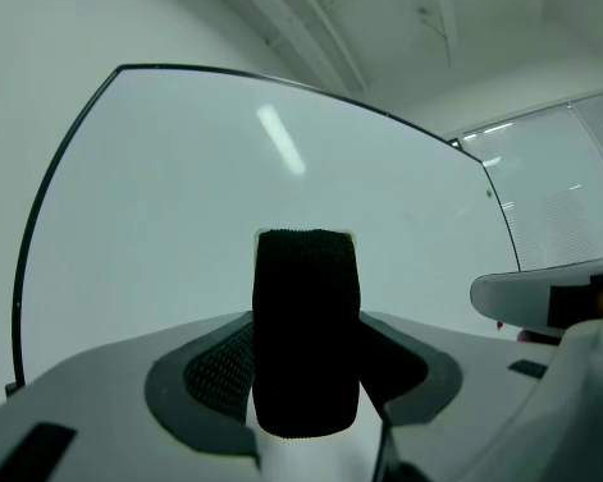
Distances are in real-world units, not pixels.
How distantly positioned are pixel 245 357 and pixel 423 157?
0.54 m

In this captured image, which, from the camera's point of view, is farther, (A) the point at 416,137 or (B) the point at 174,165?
(A) the point at 416,137

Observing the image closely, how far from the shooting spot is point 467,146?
1.28m

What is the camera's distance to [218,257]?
8.15 inches

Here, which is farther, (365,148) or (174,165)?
(365,148)

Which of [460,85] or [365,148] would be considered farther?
[460,85]

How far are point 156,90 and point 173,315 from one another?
35.8cm

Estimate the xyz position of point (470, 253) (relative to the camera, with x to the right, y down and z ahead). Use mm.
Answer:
(398, 40, 373)

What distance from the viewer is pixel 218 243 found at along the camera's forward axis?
210mm

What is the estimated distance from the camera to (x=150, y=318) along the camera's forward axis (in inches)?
6.56

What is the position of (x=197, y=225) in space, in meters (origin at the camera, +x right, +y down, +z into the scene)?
(-0.120, -0.016, 0.207)

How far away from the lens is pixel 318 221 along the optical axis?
0.26m

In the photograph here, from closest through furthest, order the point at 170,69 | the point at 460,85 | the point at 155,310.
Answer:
the point at 155,310 < the point at 170,69 < the point at 460,85

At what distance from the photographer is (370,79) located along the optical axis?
1.88 metres

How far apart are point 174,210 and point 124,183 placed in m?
0.08

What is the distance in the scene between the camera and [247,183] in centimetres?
24.1

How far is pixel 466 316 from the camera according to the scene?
316 millimetres

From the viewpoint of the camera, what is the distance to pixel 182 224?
201 mm

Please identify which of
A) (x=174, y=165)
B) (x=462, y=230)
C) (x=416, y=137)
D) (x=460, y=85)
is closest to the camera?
(x=174, y=165)

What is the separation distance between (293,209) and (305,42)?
202.3cm

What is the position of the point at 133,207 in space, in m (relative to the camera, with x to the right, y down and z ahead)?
(-0.198, -0.035, 0.184)

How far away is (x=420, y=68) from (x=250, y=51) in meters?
1.90

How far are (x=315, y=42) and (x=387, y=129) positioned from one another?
177.4cm
